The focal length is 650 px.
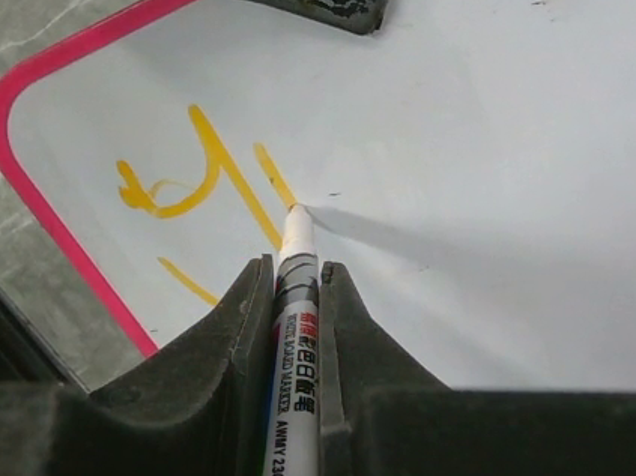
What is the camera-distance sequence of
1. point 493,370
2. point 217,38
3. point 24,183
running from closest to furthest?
point 217,38, point 24,183, point 493,370

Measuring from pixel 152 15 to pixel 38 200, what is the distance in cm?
6.8

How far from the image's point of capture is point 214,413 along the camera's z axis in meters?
0.07

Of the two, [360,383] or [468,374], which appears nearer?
[360,383]

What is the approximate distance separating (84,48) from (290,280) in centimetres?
8.5

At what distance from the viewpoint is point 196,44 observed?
167mm

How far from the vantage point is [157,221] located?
0.640 feet

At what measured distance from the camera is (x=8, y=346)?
401 mm

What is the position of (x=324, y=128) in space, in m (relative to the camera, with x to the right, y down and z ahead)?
(0.002, -0.030, 0.176)

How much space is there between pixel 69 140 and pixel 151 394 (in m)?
0.13

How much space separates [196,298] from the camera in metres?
0.21

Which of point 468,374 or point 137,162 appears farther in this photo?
point 468,374

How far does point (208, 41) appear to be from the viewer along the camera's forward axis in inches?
6.53

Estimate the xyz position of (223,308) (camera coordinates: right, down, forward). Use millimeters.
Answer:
(-16, 12, 112)

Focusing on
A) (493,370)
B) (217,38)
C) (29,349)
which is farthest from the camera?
(29,349)

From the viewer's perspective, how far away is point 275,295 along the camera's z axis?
13.1 cm

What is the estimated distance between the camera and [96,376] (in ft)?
1.27

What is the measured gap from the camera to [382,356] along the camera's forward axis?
9.1 centimetres

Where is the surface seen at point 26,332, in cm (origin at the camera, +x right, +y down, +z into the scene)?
(-17.8, 5.7, 40.2)

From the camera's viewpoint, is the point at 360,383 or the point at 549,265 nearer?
the point at 360,383

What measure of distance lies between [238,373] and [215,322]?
0.84 inches

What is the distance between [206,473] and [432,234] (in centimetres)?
14.0

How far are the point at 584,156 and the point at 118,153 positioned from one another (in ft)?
0.43
